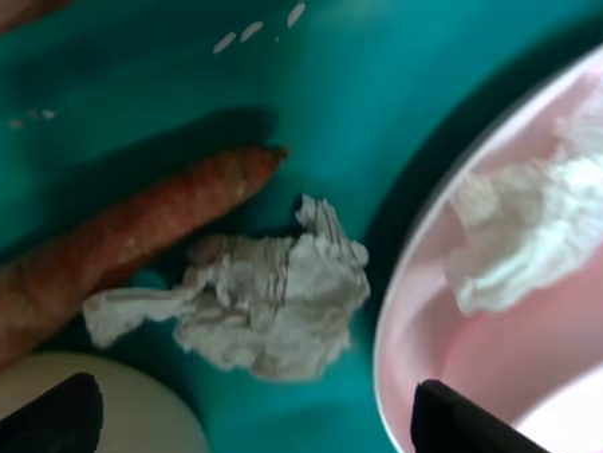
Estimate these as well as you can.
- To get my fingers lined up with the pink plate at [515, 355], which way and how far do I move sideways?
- right by 6.6 cm
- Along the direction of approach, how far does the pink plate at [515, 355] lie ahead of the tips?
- approx. 1.5 cm
